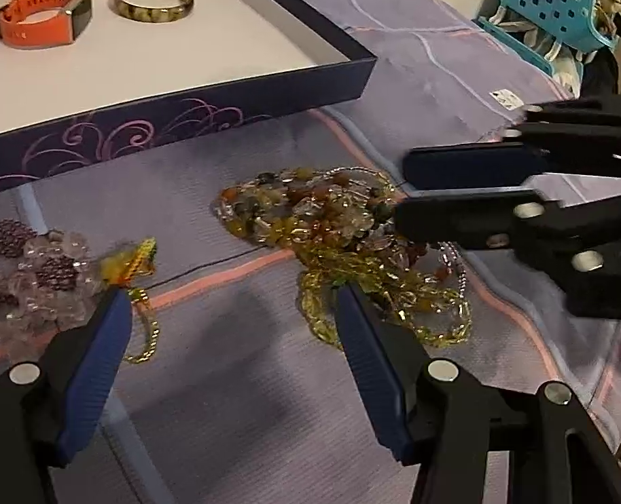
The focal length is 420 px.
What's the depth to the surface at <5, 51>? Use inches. roughly 7.1 inches
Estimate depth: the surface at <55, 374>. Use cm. roughly 7.2 centimetres
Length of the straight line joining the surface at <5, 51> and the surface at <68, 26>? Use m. roughly 0.044 metres
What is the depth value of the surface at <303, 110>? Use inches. roughly 9.0 inches
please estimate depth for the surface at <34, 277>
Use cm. roughly 11.7 centimetres
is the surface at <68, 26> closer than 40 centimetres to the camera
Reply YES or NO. YES
